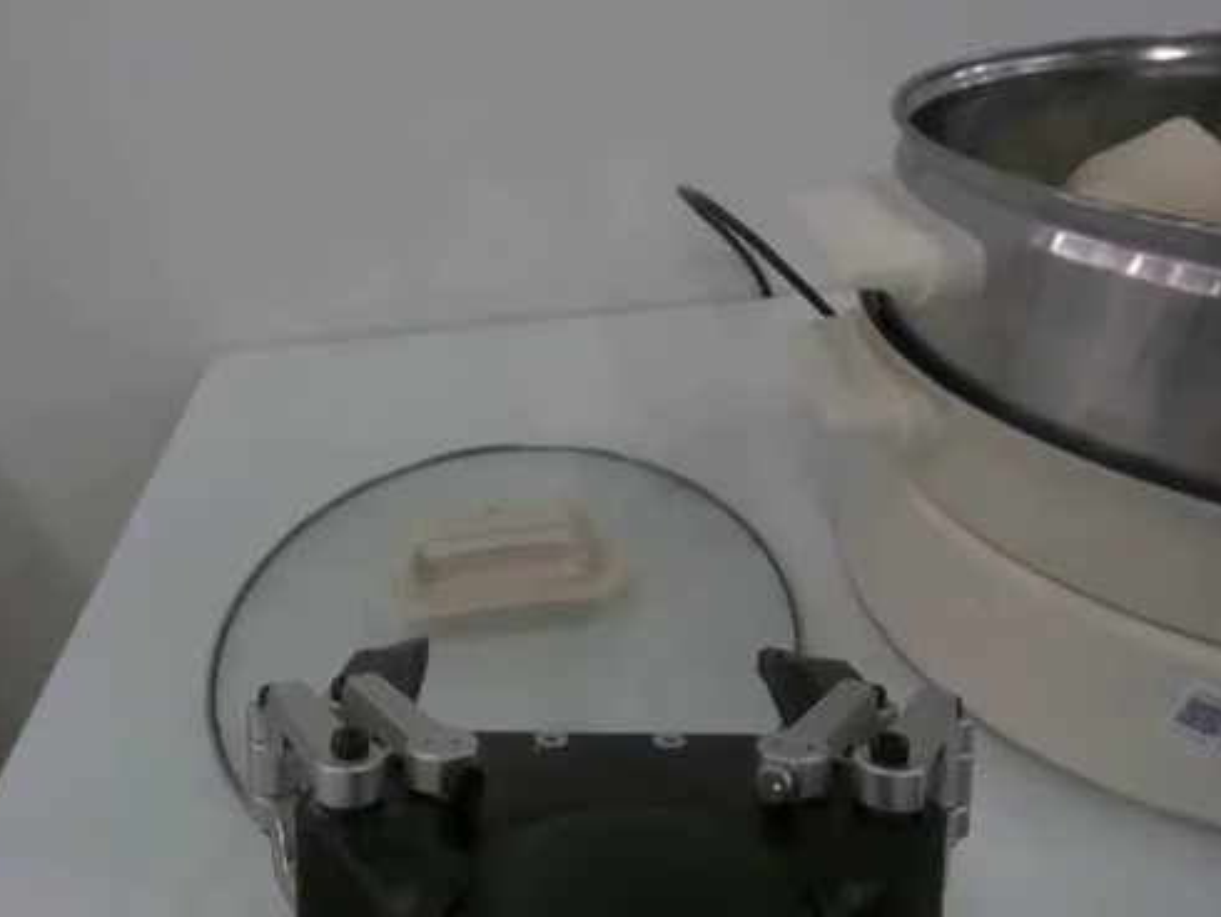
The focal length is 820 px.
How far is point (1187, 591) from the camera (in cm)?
24.9
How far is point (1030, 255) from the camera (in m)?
0.24
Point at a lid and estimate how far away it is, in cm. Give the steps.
Pixel: (601, 616)
Endpoints: (234, 619), (783, 576)
Span in pixels = sqrt((783 - 234)**2 + (619 - 576)**2) = 551 px
Actual span ~ 27.2 cm
Distance from the camera = focal length * actual span / span in pixels = 820 * 27.2 / 551 = 40.5 cm
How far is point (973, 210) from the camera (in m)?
0.26
